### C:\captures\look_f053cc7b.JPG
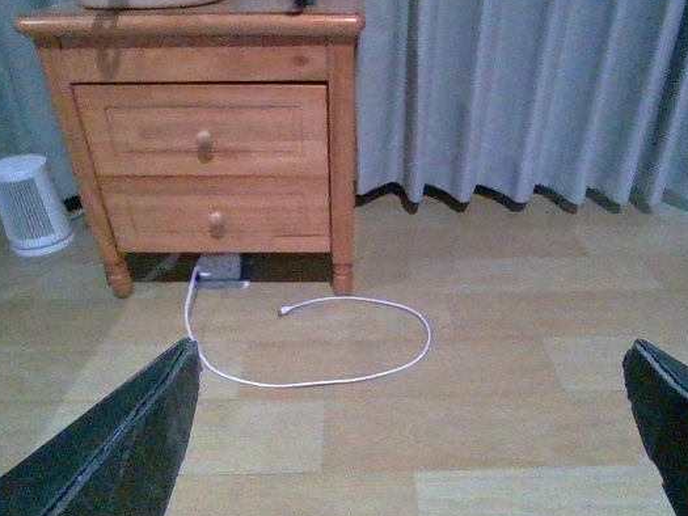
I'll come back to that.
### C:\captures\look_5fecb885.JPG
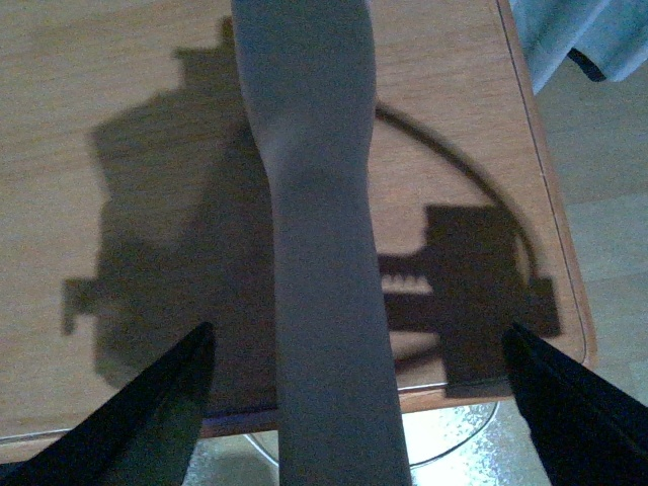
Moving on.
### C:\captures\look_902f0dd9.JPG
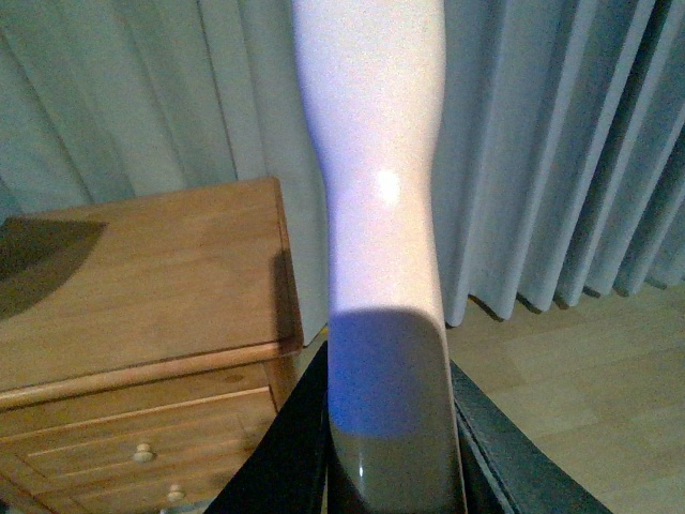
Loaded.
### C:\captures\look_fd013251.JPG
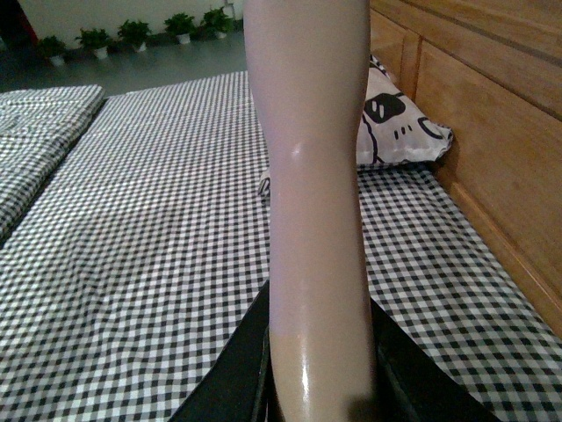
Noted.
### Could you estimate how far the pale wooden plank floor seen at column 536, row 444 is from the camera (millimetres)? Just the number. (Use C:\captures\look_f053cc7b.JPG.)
727

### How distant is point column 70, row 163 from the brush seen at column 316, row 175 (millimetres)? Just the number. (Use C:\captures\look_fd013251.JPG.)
1183

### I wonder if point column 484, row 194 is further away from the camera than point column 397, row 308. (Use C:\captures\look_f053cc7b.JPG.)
yes

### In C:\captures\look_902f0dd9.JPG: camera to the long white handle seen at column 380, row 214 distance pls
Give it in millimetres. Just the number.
85

